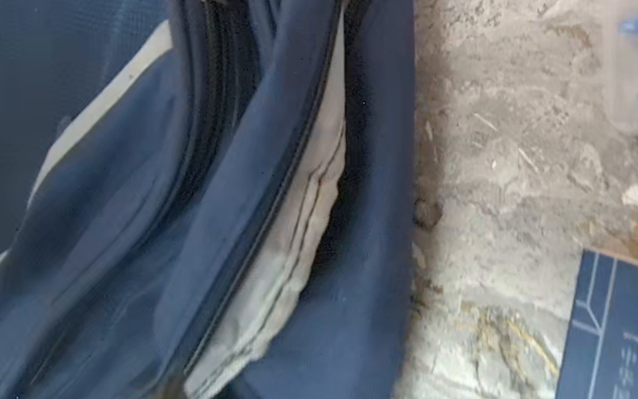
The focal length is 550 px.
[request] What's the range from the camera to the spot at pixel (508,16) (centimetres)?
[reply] 18.1 centimetres
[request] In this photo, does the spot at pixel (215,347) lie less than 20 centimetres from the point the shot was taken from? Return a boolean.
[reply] true
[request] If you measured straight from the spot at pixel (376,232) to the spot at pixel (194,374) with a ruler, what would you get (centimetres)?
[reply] 6.0 centimetres
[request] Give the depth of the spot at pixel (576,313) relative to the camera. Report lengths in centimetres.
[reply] 15.8 centimetres
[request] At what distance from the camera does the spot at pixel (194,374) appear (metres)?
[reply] 0.165 metres
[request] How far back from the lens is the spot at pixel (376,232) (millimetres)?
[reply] 179 millimetres
